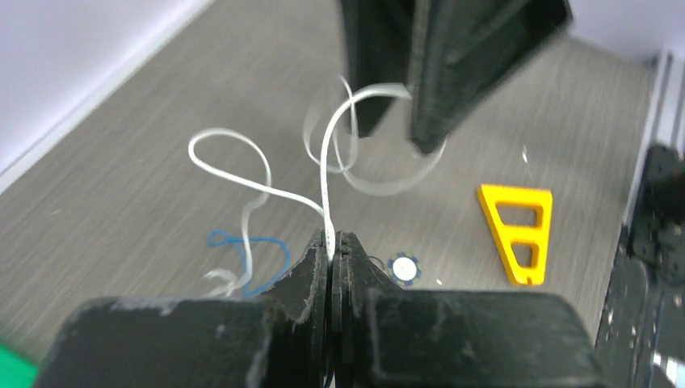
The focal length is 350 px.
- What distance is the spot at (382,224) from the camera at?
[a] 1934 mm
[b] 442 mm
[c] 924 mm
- b
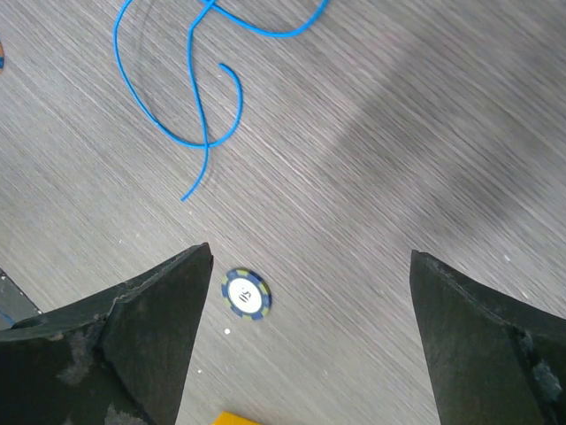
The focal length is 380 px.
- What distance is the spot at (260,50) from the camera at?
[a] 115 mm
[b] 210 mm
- b
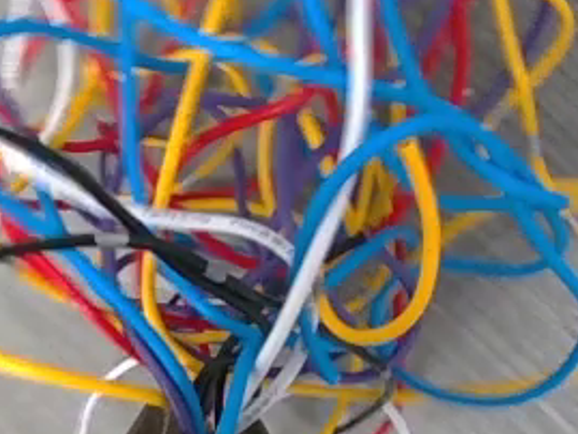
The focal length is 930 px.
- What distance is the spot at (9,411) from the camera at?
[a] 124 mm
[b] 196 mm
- b
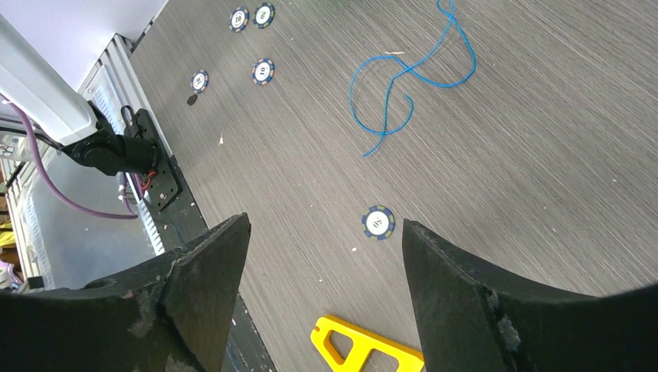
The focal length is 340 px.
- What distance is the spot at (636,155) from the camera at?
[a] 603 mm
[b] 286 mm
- b
